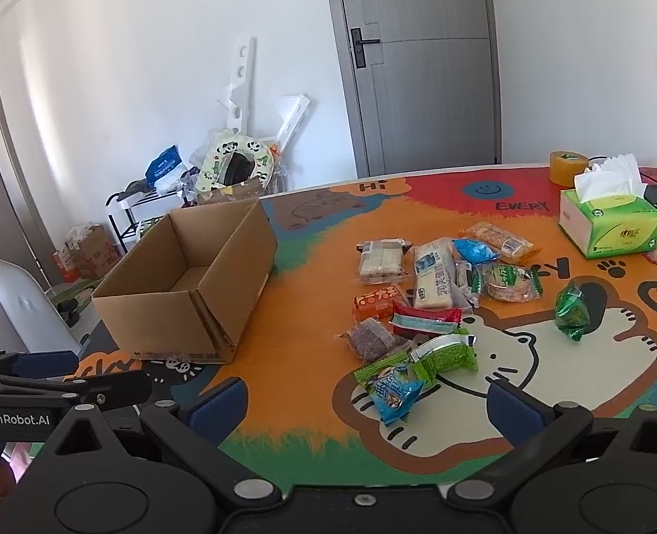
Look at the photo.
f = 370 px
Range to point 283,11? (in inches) 65.1in
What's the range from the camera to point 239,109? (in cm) 188.6cm
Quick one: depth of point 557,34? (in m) 1.013m
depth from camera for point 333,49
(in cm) 176.2cm
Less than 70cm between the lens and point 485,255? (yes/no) yes
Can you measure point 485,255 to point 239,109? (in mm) 1832mm
